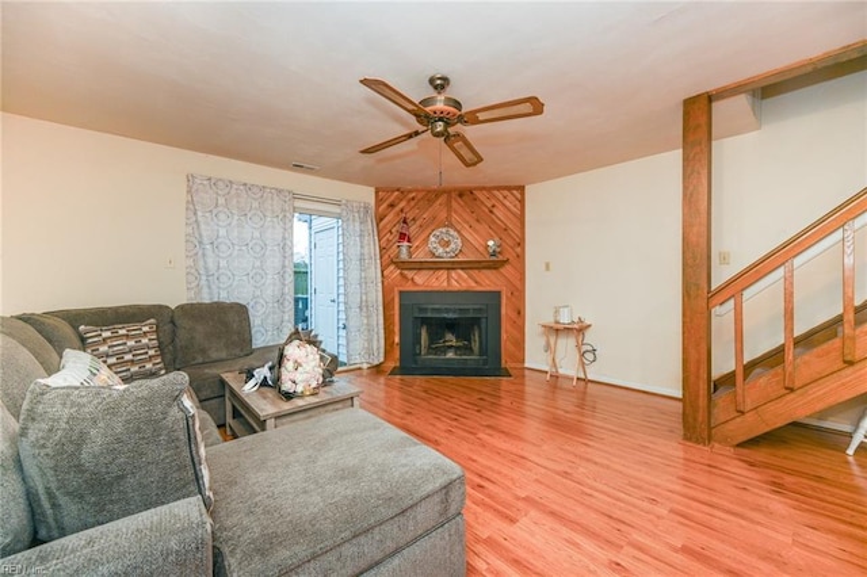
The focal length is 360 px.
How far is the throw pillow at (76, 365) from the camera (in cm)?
128.1
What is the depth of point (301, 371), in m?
2.15
